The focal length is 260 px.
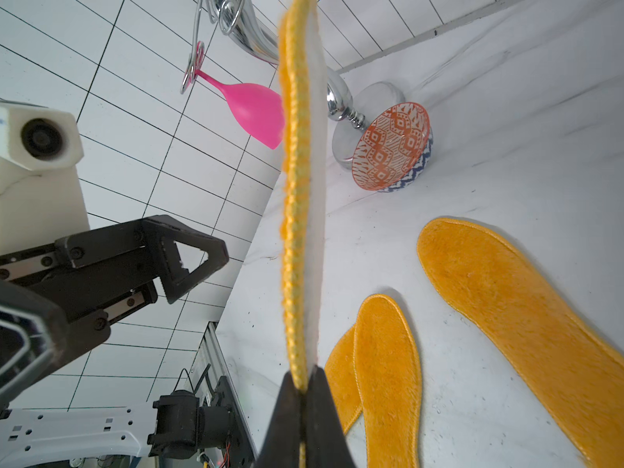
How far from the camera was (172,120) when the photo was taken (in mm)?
627

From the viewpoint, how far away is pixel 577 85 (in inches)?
10.14

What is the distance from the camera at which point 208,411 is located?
1.576ft

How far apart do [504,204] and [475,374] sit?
0.520 feet

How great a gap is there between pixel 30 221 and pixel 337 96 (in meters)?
0.404

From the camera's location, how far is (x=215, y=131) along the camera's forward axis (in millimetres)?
685

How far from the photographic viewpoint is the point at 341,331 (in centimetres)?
38.4

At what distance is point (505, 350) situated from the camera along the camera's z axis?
232 millimetres

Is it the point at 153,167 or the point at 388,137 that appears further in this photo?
the point at 153,167

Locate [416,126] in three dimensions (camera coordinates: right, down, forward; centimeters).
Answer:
(13.5, -13.0, 34.3)

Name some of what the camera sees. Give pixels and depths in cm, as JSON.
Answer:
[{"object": "orange patterned bowl", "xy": [390, 150], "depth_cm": 39.7}]

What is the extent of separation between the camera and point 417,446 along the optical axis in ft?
0.868

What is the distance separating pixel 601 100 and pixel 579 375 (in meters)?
0.220

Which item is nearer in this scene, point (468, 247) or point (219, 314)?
point (468, 247)

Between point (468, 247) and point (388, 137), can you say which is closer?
point (468, 247)

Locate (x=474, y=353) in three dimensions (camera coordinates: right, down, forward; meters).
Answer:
(0.154, 0.106, 0.253)

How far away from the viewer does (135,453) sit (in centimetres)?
38.7

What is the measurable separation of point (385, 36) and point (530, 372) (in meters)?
0.559
